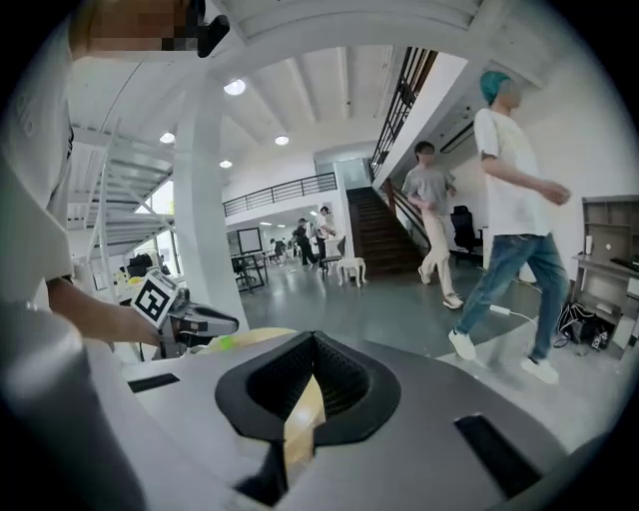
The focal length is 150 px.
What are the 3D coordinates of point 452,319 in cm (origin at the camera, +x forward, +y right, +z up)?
(101.0, 119.0, -57.3)

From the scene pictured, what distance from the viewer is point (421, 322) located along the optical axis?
1116 mm

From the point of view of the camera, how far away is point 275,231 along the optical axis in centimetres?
734.5

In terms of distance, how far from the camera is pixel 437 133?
77.87 inches

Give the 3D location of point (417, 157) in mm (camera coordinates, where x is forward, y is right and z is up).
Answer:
(1428, 1195, 1169)

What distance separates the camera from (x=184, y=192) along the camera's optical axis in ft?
2.276

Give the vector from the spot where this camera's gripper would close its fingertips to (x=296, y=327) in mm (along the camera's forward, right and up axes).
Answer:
(1334, -213, -688)

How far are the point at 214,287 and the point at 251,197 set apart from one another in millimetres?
6739

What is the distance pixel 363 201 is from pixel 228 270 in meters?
4.779

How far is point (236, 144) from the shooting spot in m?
5.014

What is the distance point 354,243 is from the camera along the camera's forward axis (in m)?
2.526

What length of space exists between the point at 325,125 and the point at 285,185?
3210mm

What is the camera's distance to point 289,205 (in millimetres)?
5958

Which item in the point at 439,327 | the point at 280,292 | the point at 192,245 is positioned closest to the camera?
the point at 192,245

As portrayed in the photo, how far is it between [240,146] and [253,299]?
647.8 cm

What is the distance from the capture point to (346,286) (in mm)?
2395

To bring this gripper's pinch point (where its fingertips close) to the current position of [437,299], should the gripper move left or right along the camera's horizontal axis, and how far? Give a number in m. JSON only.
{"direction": "right", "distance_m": 1.356}

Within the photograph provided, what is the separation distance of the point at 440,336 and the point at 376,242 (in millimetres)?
2541

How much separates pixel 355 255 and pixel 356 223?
0.544m

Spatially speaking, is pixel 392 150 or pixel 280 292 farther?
pixel 392 150

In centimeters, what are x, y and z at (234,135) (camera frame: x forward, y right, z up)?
(446.5, -320.7, 460.0)

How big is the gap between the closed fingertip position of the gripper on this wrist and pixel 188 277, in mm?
1046

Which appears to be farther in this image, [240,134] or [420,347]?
[240,134]

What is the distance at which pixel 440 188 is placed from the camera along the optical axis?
1350 millimetres

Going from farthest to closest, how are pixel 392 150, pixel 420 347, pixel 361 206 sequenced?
1. pixel 361 206
2. pixel 392 150
3. pixel 420 347

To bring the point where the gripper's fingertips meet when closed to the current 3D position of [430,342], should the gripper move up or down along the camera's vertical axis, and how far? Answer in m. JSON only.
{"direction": "down", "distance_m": 0.589}

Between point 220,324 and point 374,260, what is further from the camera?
point 374,260
